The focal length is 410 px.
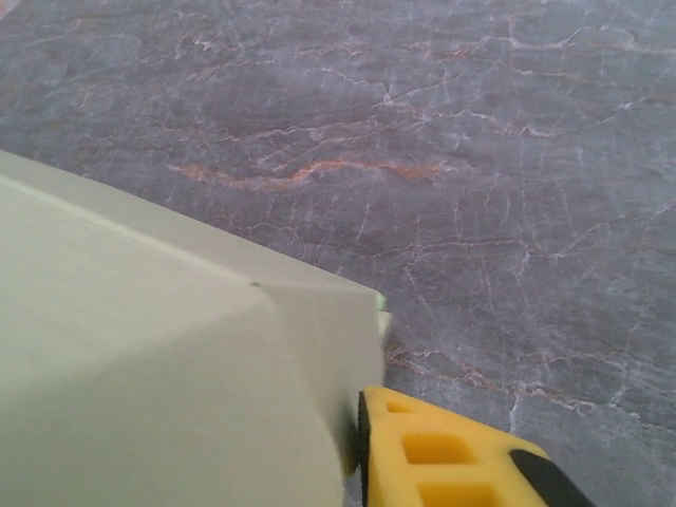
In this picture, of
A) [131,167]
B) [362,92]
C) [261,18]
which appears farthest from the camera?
[261,18]

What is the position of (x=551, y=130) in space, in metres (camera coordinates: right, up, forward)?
(0.107, 0.061, 0.210)

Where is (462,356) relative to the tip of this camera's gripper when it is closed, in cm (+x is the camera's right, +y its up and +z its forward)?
(5.0, -1.0, 8.1)

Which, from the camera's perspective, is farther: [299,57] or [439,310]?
[299,57]

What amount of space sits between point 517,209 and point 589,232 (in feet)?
0.106

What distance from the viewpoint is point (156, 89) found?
0.314m

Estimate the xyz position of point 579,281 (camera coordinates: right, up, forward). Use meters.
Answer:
(0.101, -0.013, 0.175)

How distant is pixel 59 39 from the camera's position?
389mm

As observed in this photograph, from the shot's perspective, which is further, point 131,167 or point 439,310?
point 131,167

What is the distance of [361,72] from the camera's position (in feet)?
0.865

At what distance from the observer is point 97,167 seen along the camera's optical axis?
0.959 ft

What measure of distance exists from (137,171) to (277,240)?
0.127 m

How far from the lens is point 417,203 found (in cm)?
21.2

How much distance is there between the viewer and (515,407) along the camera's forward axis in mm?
161

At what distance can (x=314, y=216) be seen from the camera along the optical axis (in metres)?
0.225

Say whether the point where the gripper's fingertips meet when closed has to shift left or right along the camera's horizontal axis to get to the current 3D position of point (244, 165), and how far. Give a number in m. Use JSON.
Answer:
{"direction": "left", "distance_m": 0.061}

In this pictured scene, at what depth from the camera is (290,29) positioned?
0.302m

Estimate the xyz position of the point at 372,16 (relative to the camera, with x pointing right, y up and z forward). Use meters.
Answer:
(0.021, 0.162, 0.285)

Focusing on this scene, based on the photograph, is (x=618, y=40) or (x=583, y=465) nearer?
(x=583, y=465)

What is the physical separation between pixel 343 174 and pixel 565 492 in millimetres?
195

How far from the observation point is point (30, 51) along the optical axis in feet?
1.292

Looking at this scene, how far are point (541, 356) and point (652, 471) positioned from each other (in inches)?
1.95

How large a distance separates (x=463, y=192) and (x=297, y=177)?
94mm

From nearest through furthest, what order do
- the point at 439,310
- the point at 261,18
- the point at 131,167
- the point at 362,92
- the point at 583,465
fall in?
the point at 583,465 < the point at 439,310 < the point at 362,92 < the point at 131,167 < the point at 261,18

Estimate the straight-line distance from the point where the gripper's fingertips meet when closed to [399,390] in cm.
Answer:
8.9

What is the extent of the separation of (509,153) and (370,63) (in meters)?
0.112

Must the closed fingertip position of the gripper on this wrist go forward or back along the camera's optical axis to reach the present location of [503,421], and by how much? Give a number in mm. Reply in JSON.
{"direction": "forward", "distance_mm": 67}
